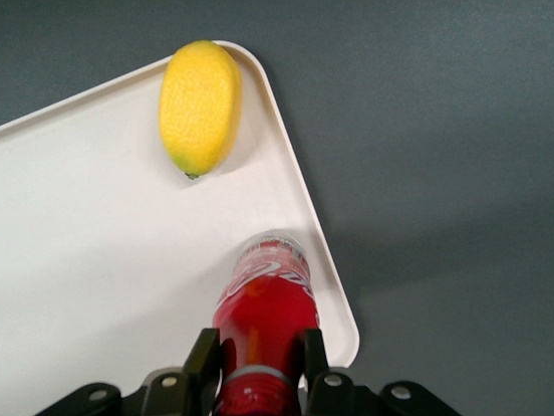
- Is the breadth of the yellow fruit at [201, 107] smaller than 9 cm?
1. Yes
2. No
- 1. Yes
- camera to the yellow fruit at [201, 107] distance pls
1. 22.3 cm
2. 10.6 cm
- 1. 22.3 cm
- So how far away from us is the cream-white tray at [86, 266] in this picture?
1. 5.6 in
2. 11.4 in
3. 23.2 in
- 2. 11.4 in
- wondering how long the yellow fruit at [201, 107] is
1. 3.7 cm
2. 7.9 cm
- 2. 7.9 cm
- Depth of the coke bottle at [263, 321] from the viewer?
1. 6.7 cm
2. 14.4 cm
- 2. 14.4 cm
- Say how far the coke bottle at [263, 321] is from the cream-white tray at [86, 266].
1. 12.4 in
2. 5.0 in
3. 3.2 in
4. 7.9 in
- 4. 7.9 in
